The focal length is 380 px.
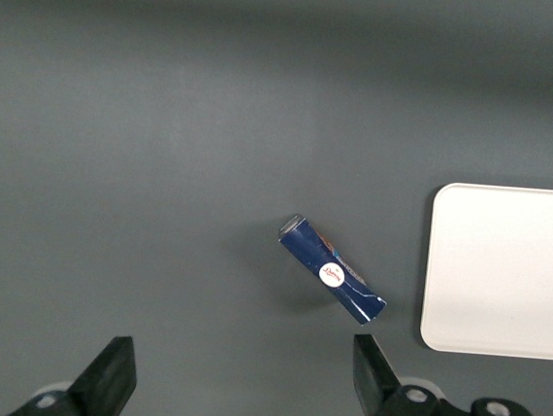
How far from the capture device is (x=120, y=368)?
134mm

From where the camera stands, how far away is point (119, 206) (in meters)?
0.531

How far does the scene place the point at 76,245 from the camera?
538 mm

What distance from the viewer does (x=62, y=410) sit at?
0.097 meters

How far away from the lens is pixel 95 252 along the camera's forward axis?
54.0 cm

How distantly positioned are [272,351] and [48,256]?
1.178 ft

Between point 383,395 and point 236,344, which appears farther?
point 236,344

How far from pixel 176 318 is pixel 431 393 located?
50.2 cm

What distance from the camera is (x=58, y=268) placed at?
0.544 metres

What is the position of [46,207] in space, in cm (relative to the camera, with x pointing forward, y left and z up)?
(53.0, 33.1, 0.1)

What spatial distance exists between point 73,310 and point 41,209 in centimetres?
15.7

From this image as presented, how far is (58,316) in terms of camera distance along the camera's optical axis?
55.5 cm

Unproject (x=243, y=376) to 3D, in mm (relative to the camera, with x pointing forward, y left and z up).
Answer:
(568, 51, -257)

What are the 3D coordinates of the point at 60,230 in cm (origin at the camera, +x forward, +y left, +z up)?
(53.5, 31.3, -3.3)

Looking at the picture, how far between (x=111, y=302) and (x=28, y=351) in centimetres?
15.7

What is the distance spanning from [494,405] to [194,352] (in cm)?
52.8

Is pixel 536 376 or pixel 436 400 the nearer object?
pixel 436 400

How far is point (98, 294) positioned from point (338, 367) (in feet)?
1.227

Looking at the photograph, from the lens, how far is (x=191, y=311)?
0.553 metres

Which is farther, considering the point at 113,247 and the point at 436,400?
the point at 113,247

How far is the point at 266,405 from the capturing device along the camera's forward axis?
0.570 m
